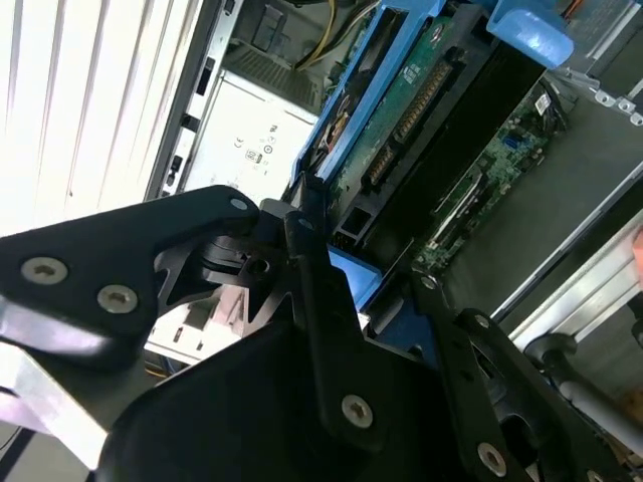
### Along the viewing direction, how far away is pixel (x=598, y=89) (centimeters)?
28.5 cm, roughly.

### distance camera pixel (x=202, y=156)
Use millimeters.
It's 315 mm away.

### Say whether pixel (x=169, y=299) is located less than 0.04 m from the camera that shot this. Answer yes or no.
No

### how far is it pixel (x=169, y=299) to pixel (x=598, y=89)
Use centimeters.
Estimated: 32.8 cm.

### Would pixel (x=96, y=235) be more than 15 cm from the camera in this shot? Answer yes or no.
No

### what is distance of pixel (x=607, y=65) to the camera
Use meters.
That's 0.400 m.

